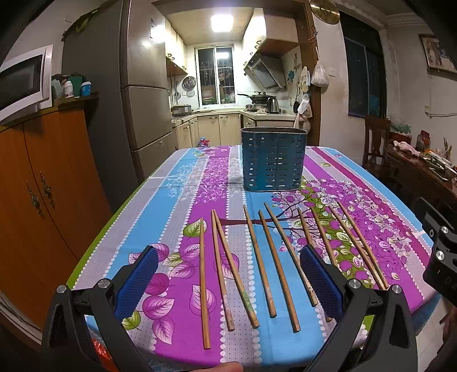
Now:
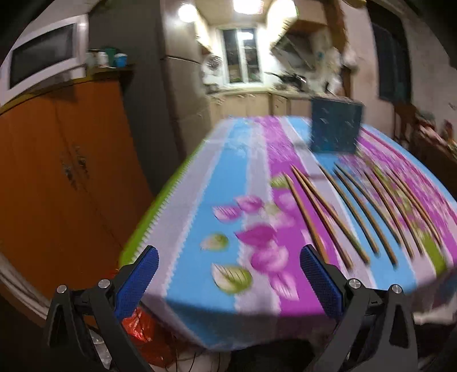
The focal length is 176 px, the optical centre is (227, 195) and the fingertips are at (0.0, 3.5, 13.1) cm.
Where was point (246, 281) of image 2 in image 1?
[135, 321]
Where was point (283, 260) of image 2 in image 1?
[167, 308]
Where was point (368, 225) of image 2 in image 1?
[273, 281]
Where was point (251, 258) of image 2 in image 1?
[143, 303]
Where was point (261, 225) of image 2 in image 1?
[159, 275]
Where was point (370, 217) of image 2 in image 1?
[280, 271]
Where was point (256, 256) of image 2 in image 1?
[147, 302]
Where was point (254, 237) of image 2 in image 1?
[151, 285]
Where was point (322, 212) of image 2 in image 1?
[220, 265]
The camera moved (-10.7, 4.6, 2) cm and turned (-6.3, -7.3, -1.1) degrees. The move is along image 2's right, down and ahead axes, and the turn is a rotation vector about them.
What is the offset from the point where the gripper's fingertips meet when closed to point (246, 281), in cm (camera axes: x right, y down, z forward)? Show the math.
In image 1: (135, 321)
Lens distortion: too large to triangulate
Depth ~ 15.3 cm
Right of the camera ~ 1.7 cm
Down from the camera ~ 8.2 cm
Offset = (right, down, depth) - fingertips = (1.7, 8.2, 15.3) - (0.0, 3.5, 13.1) = (1.7, 4.7, 2.2) cm
Between the fingers? no
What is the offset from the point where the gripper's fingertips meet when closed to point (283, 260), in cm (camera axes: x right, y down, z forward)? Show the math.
In image 1: (167, 308)
Lens distortion: too large to triangulate
Depth ~ 16.6 cm
Right of the camera ~ 5.7 cm
Down from the camera ~ 6.7 cm
Offset = (right, down, depth) - fingertips = (5.7, 6.7, 16.6) - (0.0, 3.5, 13.1) = (5.7, 3.2, 3.5) cm
Between the fingers? no
